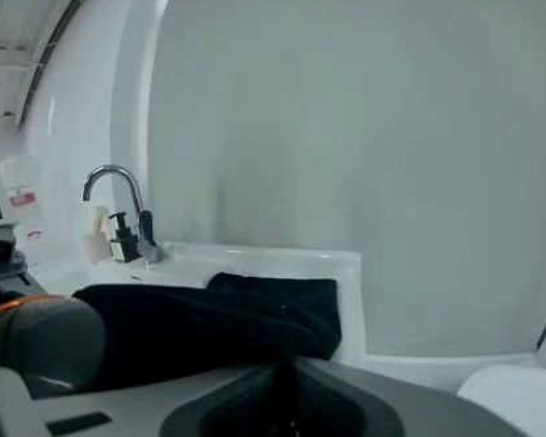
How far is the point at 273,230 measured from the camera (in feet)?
1.84

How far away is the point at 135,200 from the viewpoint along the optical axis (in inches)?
17.93

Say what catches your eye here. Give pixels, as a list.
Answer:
- bag [214, 311]

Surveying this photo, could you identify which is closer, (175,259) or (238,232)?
(175,259)

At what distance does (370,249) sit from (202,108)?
65.2 cm

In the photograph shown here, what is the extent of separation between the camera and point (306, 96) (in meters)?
0.48

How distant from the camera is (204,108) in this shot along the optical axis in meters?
0.60

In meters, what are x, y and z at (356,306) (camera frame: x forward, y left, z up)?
(0.239, -0.115, -0.118)

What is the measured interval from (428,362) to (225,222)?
80.0 centimetres

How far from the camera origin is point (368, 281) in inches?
18.86

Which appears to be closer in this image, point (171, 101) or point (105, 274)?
point (105, 274)

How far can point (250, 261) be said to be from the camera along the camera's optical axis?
0.41 m

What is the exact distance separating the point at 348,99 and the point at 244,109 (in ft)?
0.91

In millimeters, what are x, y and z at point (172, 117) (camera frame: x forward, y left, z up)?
(647, 348, 364)

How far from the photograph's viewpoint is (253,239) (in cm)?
58.5

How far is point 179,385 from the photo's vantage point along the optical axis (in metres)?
0.06

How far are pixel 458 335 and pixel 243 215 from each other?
0.76 metres

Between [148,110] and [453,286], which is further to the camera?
[148,110]
